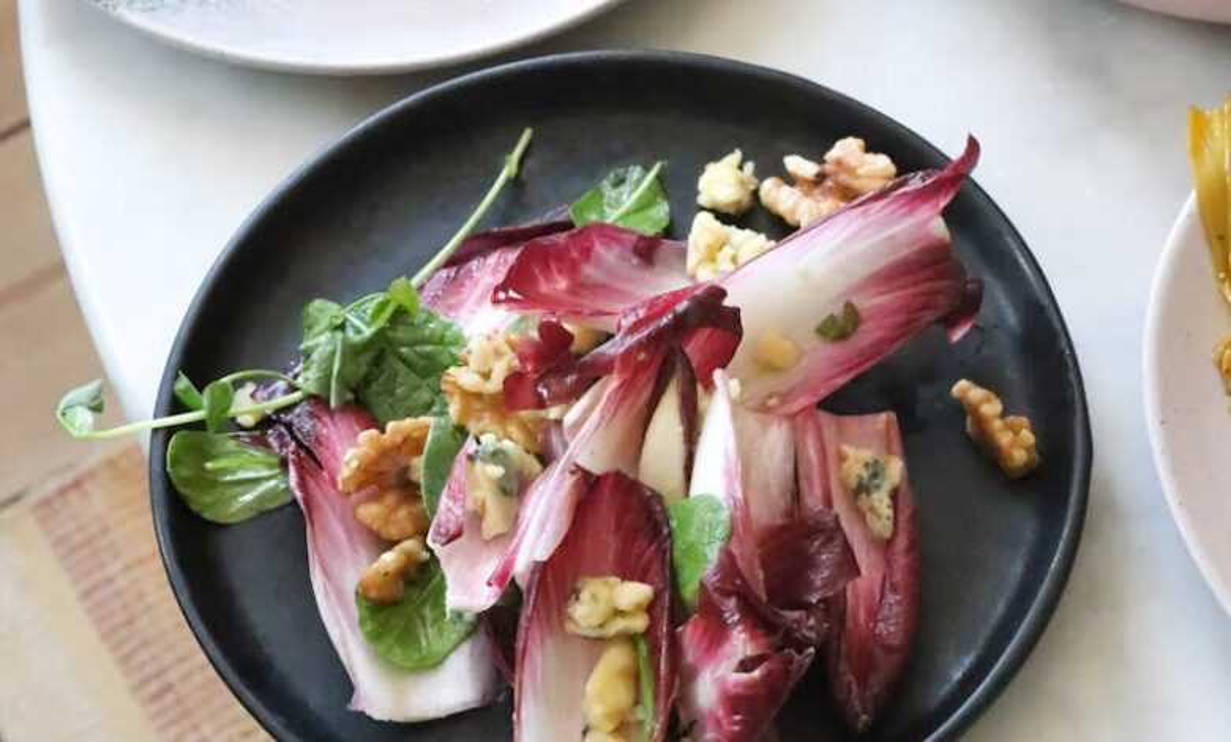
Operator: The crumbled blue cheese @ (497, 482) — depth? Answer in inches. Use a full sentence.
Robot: The z-distance from the camera to the crumbled blue cheese @ (497, 482) is 21 inches.
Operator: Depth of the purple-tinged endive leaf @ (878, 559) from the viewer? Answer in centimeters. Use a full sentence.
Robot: The purple-tinged endive leaf @ (878, 559) sits 55 centimeters from the camera.
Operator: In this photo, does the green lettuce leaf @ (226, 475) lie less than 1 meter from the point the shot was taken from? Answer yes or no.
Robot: Yes.
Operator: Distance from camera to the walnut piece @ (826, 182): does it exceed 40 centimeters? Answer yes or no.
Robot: Yes.
